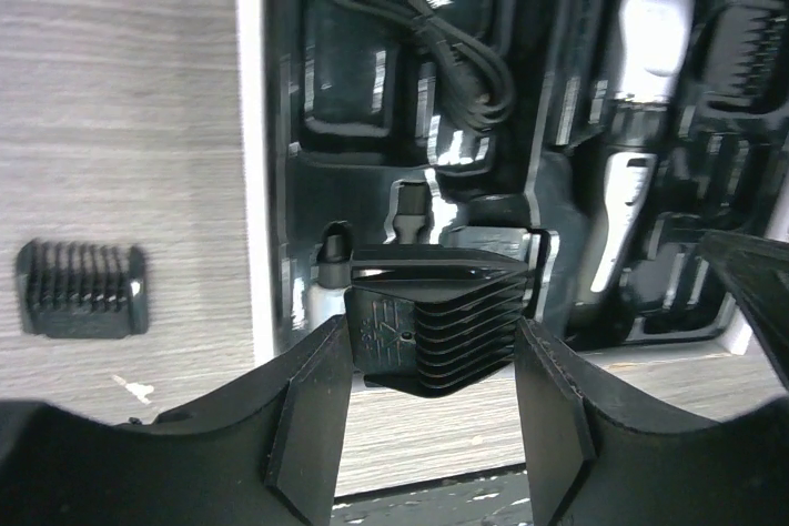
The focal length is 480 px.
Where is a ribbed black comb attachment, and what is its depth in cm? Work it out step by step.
Position in the image: (81, 280)
Opposite edges: (82, 243), (82, 337)
Size in pixels = 337 - 243 = 94 px
Actual size ≈ 4.4 cm
Depth = focal length * actual size / size in pixels = 480 * 4.4 / 94 = 22.5 cm
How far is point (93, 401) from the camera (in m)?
0.244
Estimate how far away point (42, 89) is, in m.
0.190
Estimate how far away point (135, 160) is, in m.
0.209
